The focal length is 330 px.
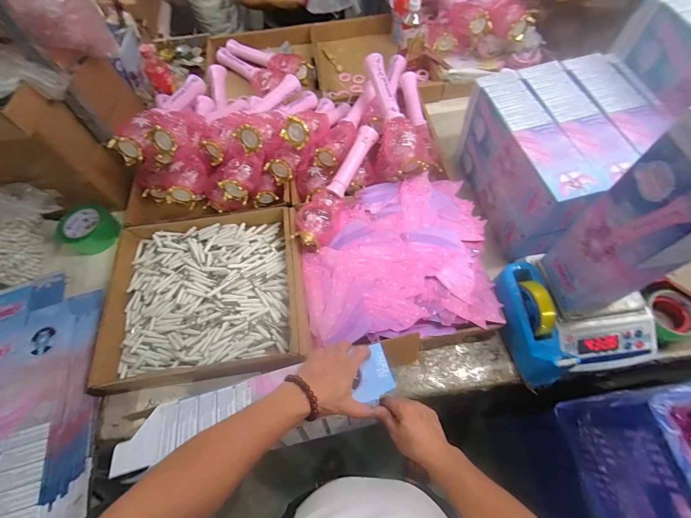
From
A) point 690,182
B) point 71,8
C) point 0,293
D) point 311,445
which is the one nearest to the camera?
point 690,182

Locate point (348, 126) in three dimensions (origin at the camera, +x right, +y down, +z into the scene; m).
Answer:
(0.007, -0.326, 0.805)

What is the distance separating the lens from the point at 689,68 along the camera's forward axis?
22.40 inches

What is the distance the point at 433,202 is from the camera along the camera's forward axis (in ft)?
2.342

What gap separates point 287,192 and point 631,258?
64.3 centimetres

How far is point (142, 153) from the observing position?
27.20 inches

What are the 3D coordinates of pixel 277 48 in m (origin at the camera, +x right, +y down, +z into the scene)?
(-0.234, -0.720, 1.116)

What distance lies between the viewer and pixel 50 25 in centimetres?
58.0

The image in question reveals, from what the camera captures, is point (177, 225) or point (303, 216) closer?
point (303, 216)

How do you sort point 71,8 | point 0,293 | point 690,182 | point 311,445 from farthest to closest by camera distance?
point 311,445
point 0,293
point 71,8
point 690,182

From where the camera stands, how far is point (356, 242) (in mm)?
689

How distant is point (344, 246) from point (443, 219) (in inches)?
8.54

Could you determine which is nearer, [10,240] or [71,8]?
[71,8]

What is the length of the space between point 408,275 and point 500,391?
841 millimetres

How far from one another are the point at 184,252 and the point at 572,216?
78.3cm

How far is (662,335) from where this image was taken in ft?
2.093

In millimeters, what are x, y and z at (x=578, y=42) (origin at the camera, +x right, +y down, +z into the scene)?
(674, -627, 946)

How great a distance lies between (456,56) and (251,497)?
1.599m

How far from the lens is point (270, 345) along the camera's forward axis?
64.7cm

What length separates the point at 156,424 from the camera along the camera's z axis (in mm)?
493

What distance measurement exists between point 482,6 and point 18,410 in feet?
4.540

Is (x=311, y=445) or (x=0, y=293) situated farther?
(x=311, y=445)

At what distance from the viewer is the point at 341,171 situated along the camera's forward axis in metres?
0.733
